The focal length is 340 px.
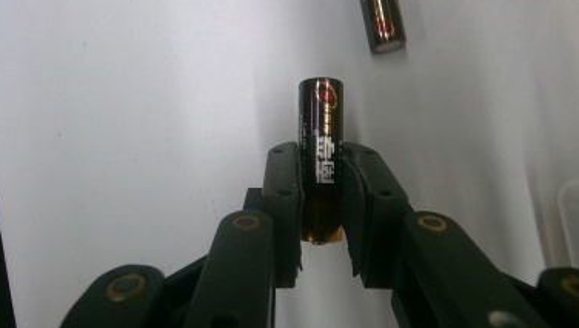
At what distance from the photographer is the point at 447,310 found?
0.050m

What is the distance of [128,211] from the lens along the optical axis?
0.132 metres

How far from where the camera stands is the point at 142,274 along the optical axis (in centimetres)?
6.1

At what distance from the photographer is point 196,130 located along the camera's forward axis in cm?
13.4

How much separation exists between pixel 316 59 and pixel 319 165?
0.191 ft

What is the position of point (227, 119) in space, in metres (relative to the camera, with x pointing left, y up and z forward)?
(0.025, 0.018, 0.134)

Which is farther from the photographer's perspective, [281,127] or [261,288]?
[281,127]

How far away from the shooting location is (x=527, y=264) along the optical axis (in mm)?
133

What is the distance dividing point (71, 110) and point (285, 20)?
0.305 ft

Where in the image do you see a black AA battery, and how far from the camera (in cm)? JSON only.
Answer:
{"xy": [321, 133], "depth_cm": 9.6}

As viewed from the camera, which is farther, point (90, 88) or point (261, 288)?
point (90, 88)

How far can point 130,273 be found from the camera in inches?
2.41

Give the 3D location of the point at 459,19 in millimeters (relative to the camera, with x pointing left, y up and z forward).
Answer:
(-70, 60, 137)

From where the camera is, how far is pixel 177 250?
0.433 feet

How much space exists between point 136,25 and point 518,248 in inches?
7.03

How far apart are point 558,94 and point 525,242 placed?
2.45 inches

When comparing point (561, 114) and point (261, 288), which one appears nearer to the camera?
point (261, 288)

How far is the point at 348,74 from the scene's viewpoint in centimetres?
13.5
